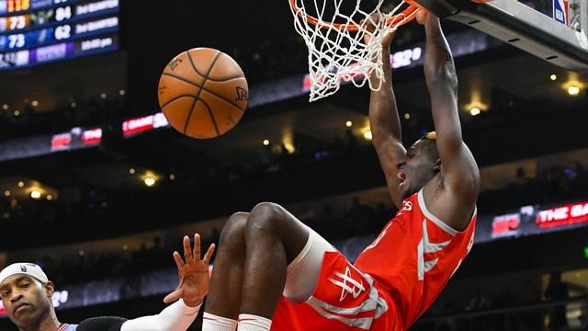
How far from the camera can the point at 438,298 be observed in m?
20.3

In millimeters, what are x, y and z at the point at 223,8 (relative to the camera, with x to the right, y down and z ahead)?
(-1727, -3850, 24312)

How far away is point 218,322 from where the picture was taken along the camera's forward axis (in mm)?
3498

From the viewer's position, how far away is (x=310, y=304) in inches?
148

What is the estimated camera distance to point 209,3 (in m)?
24.3

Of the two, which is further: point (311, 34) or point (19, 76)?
point (19, 76)

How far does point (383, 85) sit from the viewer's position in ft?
16.5

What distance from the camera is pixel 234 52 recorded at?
21.8m

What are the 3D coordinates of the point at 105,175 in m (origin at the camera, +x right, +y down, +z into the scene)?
(-4.99, 0.25, 26.14)

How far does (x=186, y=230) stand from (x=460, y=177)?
20.6 meters

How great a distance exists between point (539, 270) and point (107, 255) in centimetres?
965

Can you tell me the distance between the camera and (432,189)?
412 cm

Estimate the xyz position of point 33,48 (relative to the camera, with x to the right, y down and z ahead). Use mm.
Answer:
(-4727, -2126, 17953)

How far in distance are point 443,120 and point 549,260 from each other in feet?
44.3

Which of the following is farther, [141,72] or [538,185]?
[141,72]

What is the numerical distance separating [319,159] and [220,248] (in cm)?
1684

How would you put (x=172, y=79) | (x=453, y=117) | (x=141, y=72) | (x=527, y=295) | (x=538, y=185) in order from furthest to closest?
1. (x=141, y=72)
2. (x=527, y=295)
3. (x=538, y=185)
4. (x=172, y=79)
5. (x=453, y=117)

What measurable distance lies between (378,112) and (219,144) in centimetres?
1973

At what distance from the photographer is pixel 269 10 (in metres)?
23.8

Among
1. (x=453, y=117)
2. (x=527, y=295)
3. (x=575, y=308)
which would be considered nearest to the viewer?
(x=453, y=117)

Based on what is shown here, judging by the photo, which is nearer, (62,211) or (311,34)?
(311,34)

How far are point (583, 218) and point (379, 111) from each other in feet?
40.2

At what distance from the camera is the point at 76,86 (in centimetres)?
2659
